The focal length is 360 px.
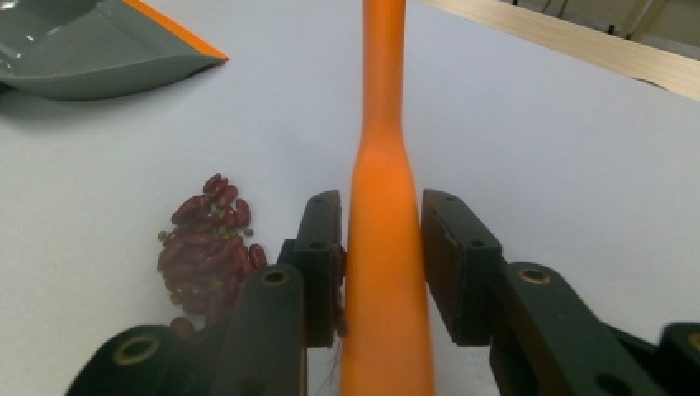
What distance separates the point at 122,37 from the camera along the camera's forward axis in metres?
0.31

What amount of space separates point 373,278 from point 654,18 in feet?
4.80

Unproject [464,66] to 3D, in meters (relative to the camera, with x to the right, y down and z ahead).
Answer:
(0.089, -0.101, 0.277)

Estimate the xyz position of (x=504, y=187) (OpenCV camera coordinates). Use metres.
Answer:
(0.088, -0.006, 0.202)

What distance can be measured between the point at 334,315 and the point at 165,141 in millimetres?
204

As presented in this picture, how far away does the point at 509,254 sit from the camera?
176mm

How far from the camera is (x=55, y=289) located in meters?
0.17

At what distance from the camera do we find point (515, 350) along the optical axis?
2.52 inches

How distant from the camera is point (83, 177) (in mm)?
214

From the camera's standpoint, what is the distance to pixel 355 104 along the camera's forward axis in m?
0.25

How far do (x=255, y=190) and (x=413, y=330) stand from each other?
0.493 feet

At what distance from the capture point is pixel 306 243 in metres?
0.08

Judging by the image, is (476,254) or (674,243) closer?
(476,254)

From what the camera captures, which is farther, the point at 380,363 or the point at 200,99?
the point at 200,99

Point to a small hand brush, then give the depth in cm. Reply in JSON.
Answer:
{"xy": [383, 165], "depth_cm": 9.5}

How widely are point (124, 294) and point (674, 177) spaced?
299mm

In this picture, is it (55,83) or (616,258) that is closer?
(616,258)

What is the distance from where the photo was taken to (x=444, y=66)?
27.8 cm
